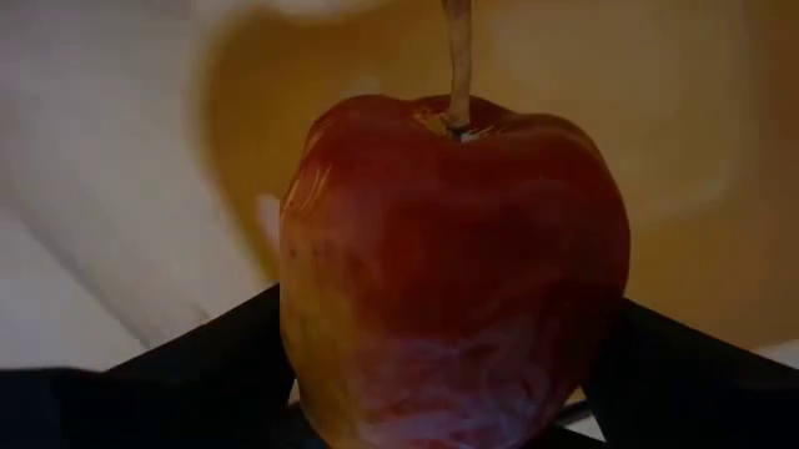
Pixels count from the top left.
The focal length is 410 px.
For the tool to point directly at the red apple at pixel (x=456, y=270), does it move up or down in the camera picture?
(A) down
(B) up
(B) up
